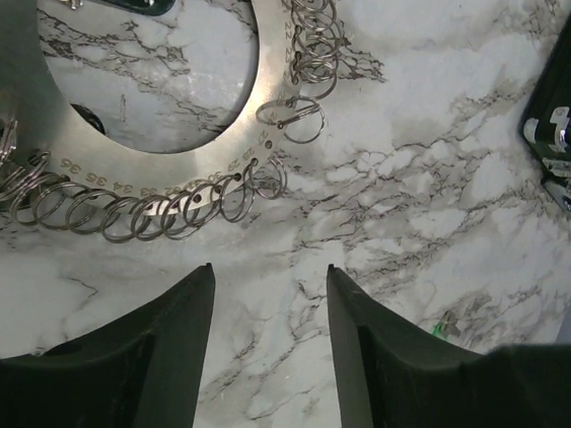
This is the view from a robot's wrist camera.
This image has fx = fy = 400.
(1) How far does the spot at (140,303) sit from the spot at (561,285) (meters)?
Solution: Close to 0.603 meters.
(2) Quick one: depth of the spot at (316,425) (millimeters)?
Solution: Approximately 306 millimeters.
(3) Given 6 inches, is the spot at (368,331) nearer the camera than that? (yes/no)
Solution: yes
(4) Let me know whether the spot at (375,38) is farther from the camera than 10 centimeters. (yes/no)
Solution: yes
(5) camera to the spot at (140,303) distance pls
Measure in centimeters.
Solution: The spot at (140,303) sits about 18.8 centimeters away.
